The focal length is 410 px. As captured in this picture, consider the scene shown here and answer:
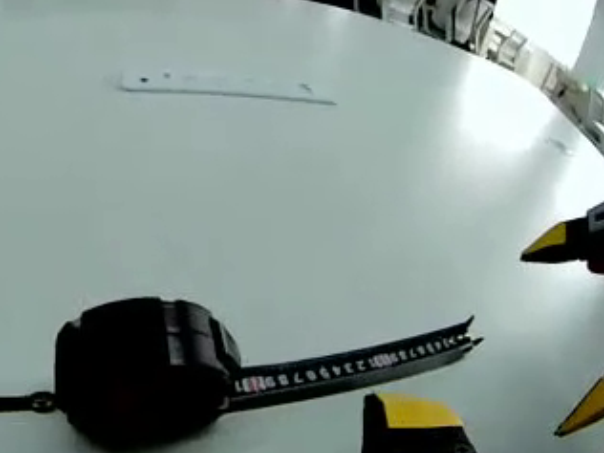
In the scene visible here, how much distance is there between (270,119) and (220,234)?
186 mm

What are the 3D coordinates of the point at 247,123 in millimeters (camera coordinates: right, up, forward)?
(-55, 108, 416)

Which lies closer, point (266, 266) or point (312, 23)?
point (266, 266)

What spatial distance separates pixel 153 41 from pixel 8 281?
1.383 ft

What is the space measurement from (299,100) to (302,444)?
394 millimetres

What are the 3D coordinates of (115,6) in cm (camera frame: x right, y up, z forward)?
(-29.4, 38.3, 56.8)

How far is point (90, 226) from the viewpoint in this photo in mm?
261

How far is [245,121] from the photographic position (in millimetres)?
418

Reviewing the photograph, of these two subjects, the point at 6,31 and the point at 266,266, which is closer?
the point at 266,266

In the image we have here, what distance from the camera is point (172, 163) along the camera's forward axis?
1.097 ft

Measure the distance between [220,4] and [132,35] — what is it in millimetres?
267

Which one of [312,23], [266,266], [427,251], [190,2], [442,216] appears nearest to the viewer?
[266,266]

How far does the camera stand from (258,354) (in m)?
0.245

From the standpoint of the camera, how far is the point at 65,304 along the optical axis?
0.215 m

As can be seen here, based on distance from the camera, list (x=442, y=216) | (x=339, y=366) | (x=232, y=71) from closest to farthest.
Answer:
(x=339, y=366) < (x=442, y=216) < (x=232, y=71)

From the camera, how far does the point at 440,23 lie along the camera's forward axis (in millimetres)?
2805

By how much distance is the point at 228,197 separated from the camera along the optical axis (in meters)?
0.329

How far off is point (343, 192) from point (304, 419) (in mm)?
220

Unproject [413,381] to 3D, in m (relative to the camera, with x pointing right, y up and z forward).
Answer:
(0.088, -0.108, 0.272)

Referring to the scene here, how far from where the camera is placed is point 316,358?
25.4 centimetres

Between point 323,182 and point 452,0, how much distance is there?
120.95 inches

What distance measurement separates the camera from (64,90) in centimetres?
35.8

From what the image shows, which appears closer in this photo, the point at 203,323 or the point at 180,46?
the point at 203,323
